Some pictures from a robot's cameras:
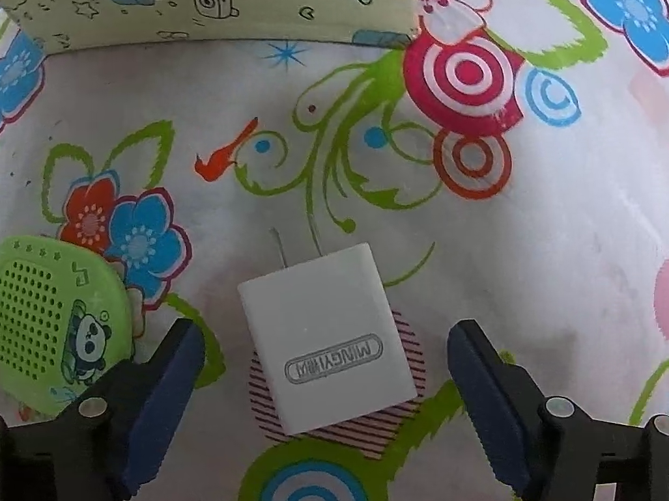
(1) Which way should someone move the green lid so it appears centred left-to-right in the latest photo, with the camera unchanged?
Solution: right
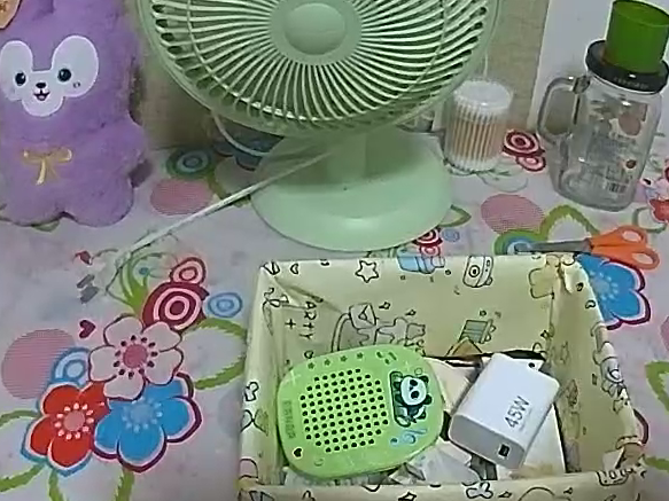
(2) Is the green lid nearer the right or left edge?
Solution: right
